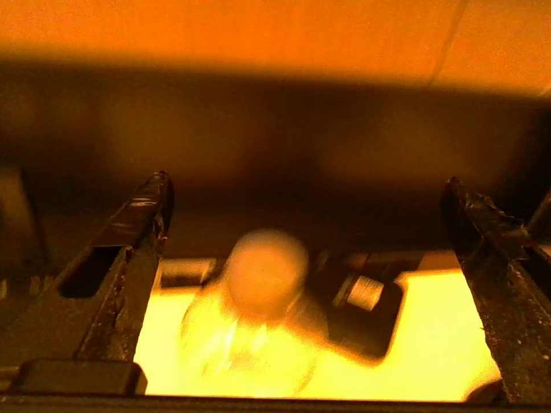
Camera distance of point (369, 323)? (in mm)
376 mm
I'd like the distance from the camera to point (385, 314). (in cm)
39.0 cm
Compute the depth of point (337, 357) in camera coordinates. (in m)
0.340 m
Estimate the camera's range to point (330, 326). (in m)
0.366 m
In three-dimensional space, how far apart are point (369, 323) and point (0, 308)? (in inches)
13.2 in
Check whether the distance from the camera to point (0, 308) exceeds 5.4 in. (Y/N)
Y
